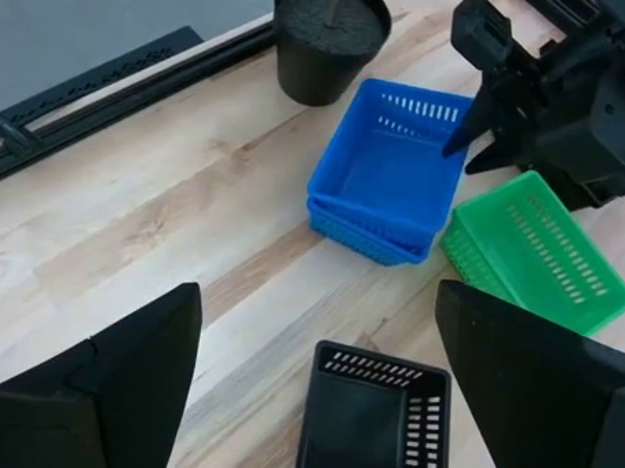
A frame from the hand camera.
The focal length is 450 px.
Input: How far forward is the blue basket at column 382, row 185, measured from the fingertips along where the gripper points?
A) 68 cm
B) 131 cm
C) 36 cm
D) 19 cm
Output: C) 36 cm
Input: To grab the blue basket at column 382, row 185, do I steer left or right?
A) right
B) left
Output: A) right
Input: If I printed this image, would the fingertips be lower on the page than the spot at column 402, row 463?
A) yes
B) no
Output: B) no
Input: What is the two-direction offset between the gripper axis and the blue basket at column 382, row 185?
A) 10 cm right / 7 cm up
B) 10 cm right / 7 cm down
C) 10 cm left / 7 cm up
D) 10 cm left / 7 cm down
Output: B) 10 cm right / 7 cm down
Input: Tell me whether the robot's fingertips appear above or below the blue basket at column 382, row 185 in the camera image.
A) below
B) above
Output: A) below
